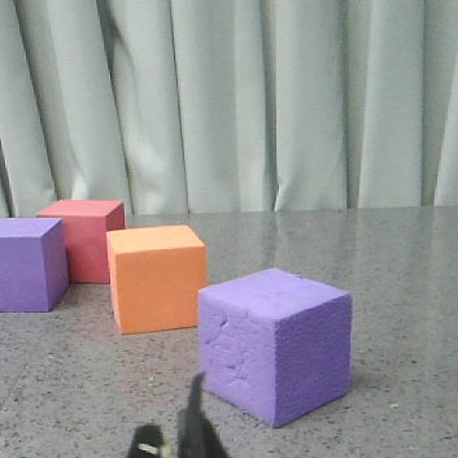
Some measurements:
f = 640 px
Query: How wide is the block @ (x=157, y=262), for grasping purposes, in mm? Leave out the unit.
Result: 64
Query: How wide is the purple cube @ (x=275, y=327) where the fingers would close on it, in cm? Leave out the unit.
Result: 7.9
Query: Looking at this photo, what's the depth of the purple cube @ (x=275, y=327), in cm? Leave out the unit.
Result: 30.0
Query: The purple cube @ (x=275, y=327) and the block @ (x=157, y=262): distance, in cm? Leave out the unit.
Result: 14.1
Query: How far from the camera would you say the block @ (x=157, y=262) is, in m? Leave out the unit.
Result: 0.424
